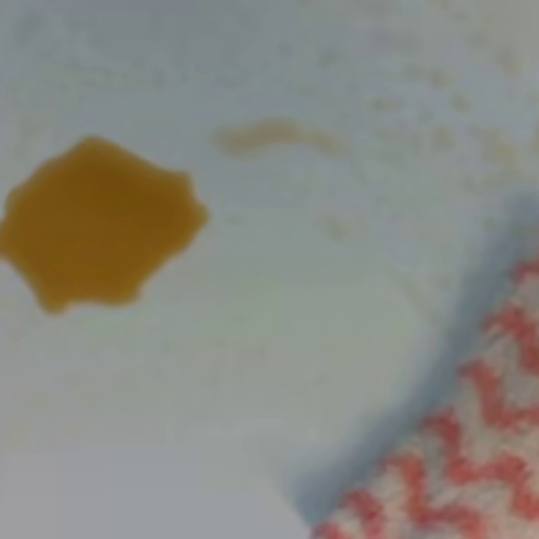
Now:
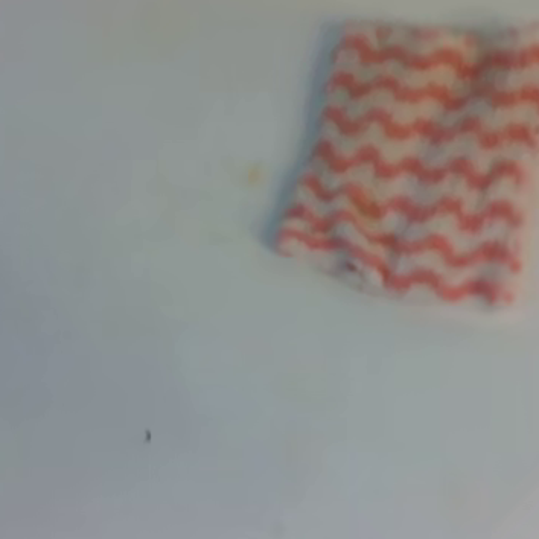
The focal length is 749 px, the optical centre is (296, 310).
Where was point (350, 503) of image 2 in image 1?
out of view
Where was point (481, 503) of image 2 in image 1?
out of view
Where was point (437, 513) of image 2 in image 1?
out of view
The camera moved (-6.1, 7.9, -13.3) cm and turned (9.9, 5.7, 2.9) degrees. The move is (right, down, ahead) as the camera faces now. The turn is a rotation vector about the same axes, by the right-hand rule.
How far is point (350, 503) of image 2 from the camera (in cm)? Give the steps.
In image 1: out of view, so can't triangulate
Estimated depth ≈ 33.2 cm
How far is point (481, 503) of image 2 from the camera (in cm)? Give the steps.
In image 1: out of view, so can't triangulate
Estimated depth ≈ 32.1 cm
